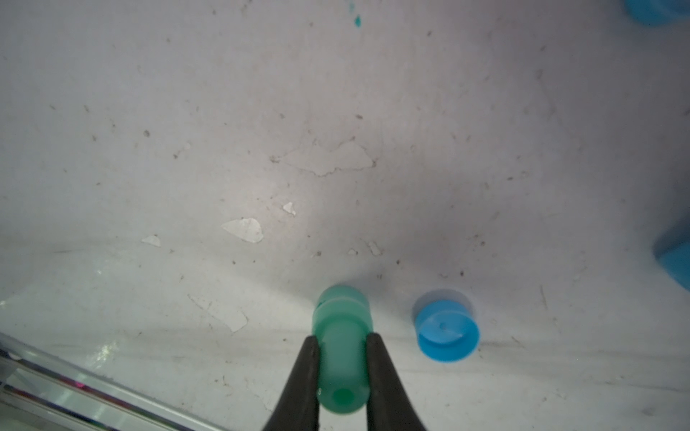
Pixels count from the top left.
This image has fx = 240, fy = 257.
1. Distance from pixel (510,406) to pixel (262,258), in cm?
14.5 centimetres
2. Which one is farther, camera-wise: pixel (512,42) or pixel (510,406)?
pixel (510,406)
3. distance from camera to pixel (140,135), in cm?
9.8 centimetres
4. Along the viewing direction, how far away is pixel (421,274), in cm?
10.6 centimetres
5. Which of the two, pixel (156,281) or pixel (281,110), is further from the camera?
pixel (156,281)
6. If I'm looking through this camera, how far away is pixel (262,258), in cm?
11.0 centimetres
